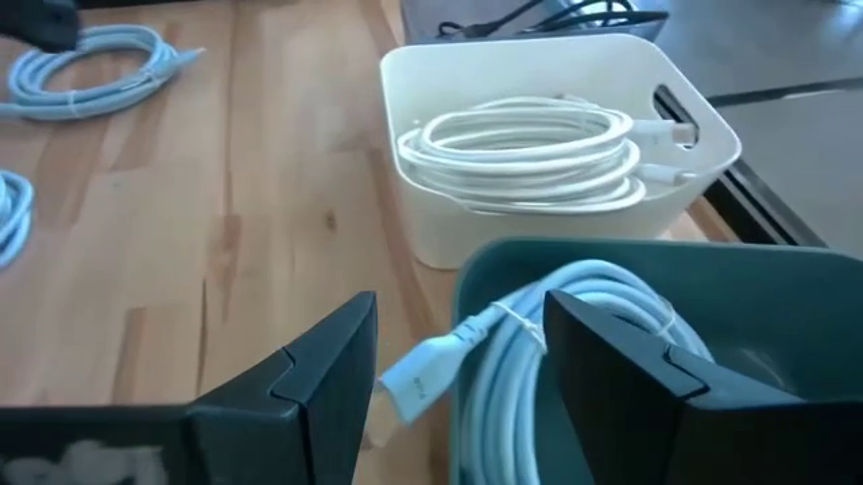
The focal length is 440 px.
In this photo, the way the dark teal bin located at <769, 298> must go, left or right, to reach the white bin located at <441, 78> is left.
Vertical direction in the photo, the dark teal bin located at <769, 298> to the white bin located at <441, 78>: up.
